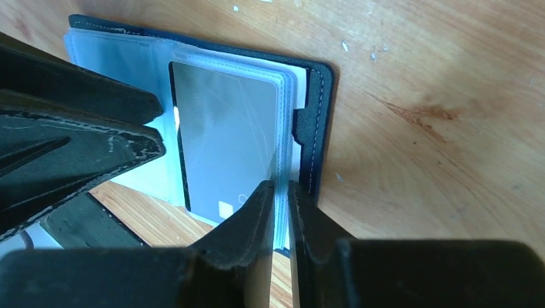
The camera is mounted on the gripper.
Relative to the camera, the grey credit card seen at (225, 136) sits at a depth of 0.155 meters.
Comparing how far the navy cover seen at (317, 120) and the spot at (69, 38) are from the camera, the farther is the spot at (69, 38).
Weighing the spot at (217, 143) against the spot at (482, 75) for camera distance, the nearer is the spot at (482, 75).
The estimated depth of the spot at (43, 205) from the camera is 0.134 meters.
The camera is separated from the spot at (416, 157) by 0.119 meters.
From where the picture was taken, the spot at (290, 192) is about 0.129 meters away.
The straight-line distance between the navy cover seen at (317, 120) and the grey credit card seen at (225, 136) is 0.047 meters.
The distance between the lens and the spot at (400, 124) is 0.117 meters.
